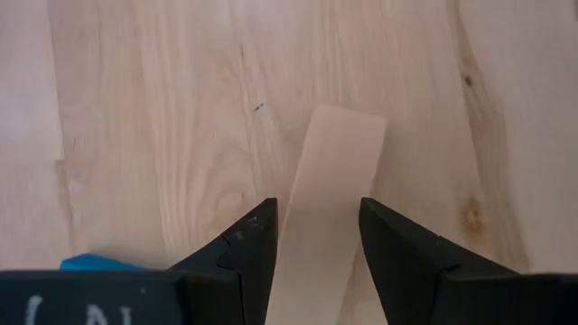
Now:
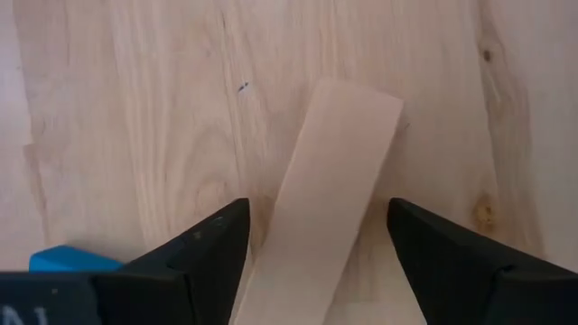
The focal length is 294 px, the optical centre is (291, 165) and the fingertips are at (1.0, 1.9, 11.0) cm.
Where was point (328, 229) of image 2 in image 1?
[333, 230]
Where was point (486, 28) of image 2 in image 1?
[466, 59]
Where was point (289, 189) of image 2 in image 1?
[297, 196]
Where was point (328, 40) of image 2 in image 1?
[331, 71]
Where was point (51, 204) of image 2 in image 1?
[77, 214]
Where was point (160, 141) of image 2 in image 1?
[183, 157]
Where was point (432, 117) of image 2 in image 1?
[420, 134]
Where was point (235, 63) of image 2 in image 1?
[251, 89]
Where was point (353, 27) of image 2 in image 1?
[353, 62]
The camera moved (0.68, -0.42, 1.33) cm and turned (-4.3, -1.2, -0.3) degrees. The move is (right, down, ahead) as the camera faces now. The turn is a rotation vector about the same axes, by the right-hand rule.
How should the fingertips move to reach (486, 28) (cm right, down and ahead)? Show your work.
In image 1: (466, 59)
Lens distortion: small
Without the rotation = (466, 59) rotated by (4.3, 1.2, 0.3) degrees = (481, 33)
Disparity in x = 481 − 486 = -5 px, too small to triangulate
Depth by eye ≈ 9.2 cm
Right of the camera = (x − centre x) × depth ÷ focal length = (486 − 291) × 9.2 ÷ 294 = 6.1 cm
Down from the camera = (y − centre y) × depth ÷ focal length = (28 − 165) × 9.2 ÷ 294 = -4.3 cm
Offset = (right, down, depth) − fingertips = (6.1, -4.3, 9.2) − (1.0, 1.9, 11.0) = (5.1, -6.2, -1.8) cm
Would closing now pinch that exact spot? no
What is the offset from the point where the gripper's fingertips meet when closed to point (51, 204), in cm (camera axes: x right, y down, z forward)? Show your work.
In image 1: (77, 214)
Lens distortion: small
Without the rotation = (77, 214) rotated by (4.3, 1.2, 0.3) degrees = (88, 190)
Disparity in x = 88 − 51 = 37 px
Pixels from centre = 88 − 291 = -203 px
Depth = (focal length × move right − pixels from centre × move ahead) ÷ disparity = (294 × 0.68 − (-203) × 1.33) ÷ 37 = (199.92 − (-269.99)) ÷ 37 = 469.91 ÷ 37 = 12.7 cm
Right of the camera ≈ -10.6 cm
Down from the camera ≈ 1.7 cm
Offset = (right, down, depth) − fingertips = (-10.6, 1.7, 12.7) − (1.0, 1.9, 11.0) = (-11.6, -0.2, 1.7) cm
Would closing now pinch that exact spot? no
